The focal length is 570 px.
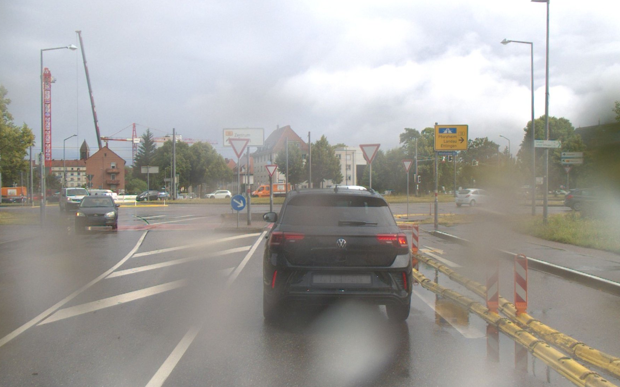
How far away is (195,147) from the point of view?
82.3ft

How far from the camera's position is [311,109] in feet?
69.3

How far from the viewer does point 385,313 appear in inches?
243

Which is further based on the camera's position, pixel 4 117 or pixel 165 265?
pixel 4 117

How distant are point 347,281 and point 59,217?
33.7m

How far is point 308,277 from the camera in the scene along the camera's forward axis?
20.4ft

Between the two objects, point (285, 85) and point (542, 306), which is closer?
point (542, 306)

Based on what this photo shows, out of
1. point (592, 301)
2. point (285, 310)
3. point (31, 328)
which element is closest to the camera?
point (285, 310)

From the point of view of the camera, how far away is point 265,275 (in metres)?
6.24

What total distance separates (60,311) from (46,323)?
0.84 metres

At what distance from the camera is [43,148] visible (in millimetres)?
33065

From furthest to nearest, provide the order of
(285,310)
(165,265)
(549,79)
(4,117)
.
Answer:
(4,117), (549,79), (165,265), (285,310)

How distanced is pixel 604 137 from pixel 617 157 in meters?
1.14

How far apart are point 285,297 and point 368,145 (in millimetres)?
15663

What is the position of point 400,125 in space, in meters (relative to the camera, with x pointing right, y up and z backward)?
(4.10, 2.93, -25.74)

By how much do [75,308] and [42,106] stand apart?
95.0 ft

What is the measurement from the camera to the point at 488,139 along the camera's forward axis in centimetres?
2517

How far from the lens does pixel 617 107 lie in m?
25.4

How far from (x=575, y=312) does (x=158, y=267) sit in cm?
804

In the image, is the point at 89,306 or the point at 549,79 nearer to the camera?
the point at 89,306

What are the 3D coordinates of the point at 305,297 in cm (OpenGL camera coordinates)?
(-5, -108, -618)

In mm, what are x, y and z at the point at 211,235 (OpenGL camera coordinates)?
(-3412, -1385, -19715)

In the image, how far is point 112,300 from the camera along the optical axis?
322 inches
